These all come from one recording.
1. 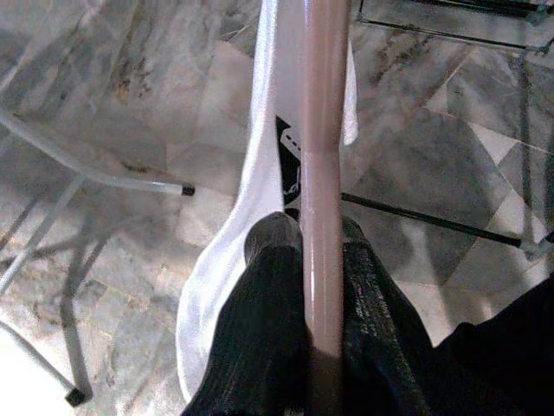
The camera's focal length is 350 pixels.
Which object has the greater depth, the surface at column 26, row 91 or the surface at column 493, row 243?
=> The surface at column 26, row 91
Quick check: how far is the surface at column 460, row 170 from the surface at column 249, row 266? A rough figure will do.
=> 87 centimetres
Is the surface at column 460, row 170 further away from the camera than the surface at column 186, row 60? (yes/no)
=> No
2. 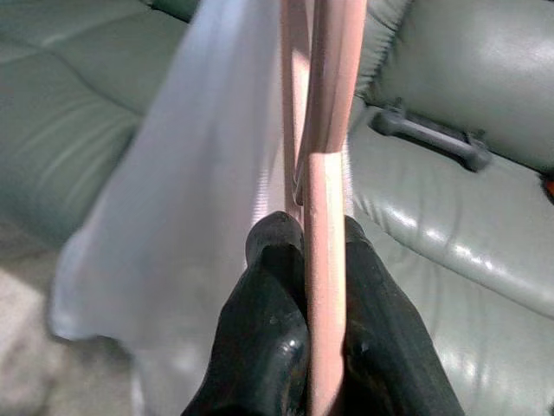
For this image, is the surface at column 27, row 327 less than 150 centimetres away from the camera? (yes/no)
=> Yes
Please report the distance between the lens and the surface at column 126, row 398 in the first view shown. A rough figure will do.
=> 68 centimetres
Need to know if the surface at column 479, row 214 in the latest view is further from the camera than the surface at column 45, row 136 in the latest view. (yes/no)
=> Yes
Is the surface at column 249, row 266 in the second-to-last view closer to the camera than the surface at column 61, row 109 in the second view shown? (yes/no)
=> Yes
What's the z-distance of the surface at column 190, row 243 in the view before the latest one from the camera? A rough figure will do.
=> 79 centimetres
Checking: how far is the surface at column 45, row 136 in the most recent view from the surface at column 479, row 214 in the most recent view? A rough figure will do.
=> 65 centimetres
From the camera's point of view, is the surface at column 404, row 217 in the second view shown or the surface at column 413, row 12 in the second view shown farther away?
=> The surface at column 413, row 12 in the second view shown
